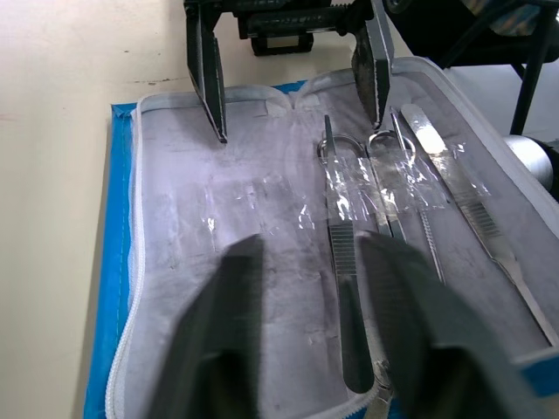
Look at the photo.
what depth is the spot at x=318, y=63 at 21.0 cm.
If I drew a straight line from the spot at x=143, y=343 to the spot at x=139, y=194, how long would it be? 6.5 cm.
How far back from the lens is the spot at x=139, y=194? 15.1 cm.
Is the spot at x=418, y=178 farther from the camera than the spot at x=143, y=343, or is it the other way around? The spot at x=418, y=178.
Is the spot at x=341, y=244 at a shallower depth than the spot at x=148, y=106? Yes.
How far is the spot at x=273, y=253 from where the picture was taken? 13.4 cm.
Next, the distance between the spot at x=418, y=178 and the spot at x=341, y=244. 4.9 cm.
